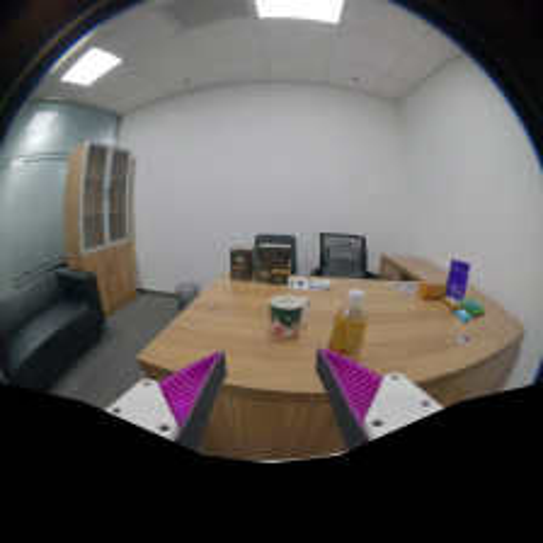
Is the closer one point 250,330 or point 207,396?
point 207,396

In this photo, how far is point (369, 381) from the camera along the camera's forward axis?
0.307 ft

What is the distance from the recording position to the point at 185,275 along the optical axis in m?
2.31

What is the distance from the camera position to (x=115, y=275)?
1916mm

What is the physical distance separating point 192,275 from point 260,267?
64.15 inches

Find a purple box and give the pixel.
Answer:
(456, 282)

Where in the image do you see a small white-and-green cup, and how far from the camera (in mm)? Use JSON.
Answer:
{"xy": [289, 316], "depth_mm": 512}

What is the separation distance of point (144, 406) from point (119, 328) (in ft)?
7.11

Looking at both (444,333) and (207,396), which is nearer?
(207,396)

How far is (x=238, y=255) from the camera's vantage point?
92.6 cm

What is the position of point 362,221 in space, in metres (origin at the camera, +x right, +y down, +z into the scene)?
(0.937, -0.508, 2.042)

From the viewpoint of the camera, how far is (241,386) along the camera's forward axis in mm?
365

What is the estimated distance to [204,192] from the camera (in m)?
2.04

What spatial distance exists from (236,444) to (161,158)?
8.587 ft

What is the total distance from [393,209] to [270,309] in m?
2.10

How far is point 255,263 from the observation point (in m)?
0.94

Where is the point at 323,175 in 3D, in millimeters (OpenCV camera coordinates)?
(510, -950, 1938)

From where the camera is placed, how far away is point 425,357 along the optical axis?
40.8 centimetres

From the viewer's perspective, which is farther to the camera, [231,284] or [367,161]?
[367,161]
